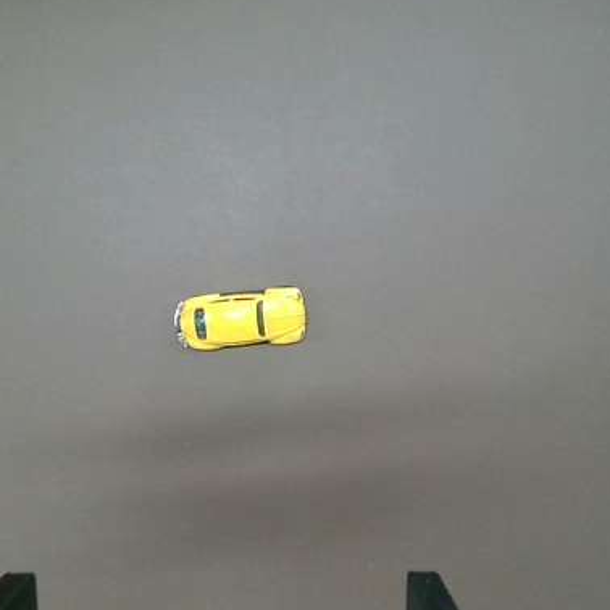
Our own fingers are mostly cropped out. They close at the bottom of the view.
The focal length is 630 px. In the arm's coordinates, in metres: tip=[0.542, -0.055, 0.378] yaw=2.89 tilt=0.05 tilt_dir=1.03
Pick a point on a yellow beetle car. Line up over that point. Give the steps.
Yellow beetle car: at (238, 318)
Going straight down, the gripper lands at: (258, 355)
Offset right in the image ≈ -0.016 m
Offset up in the image ≈ 0.036 m
Image right, in the arm's axes = (cos(yaw), sin(yaw)) = (cos(2.89), sin(2.89)) = (-0.969, 0.249)
Image up, in the arm's axes = (-sin(yaw), cos(yaw)) = (-0.249, -0.969)
Move = offset right · image right + offset up · image up = -0.016 · (-0.969, 0.249) + 0.036 · (-0.249, -0.969) = (0.007, -0.039) m
Goal = tip + move = (0.542, -0.055) + (0.007, -0.039) = (0.549, -0.094) m
Length of the move = √(0.007² + (-0.039)²) = 0.040 m
Lined up before the move (within 0.02 m)? 0.040 ≥ 0.02, so no
